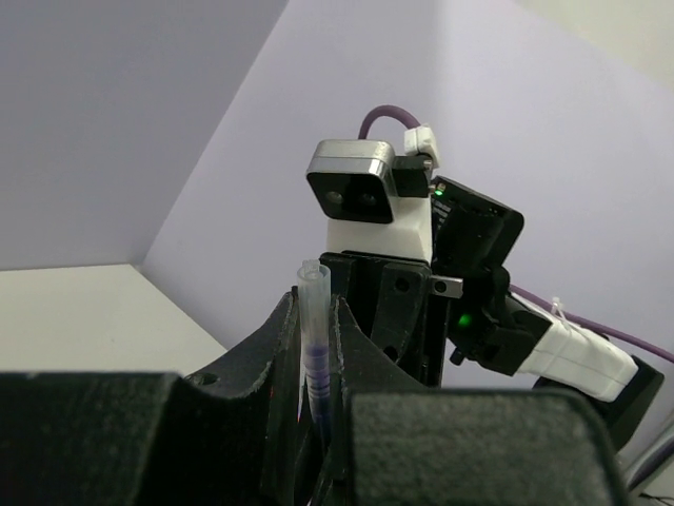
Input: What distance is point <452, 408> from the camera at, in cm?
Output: Roughly 3.3 centimeters.
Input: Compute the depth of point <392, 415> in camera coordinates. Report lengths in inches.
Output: Roughly 1.3 inches.
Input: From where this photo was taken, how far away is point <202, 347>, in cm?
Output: Its depth is about 81.3 centimeters.
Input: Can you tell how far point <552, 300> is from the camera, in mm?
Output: 723 millimeters from the camera.
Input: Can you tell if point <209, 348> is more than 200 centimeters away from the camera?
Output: No.
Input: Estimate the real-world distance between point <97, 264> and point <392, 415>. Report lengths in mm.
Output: Close to 959 millimeters.
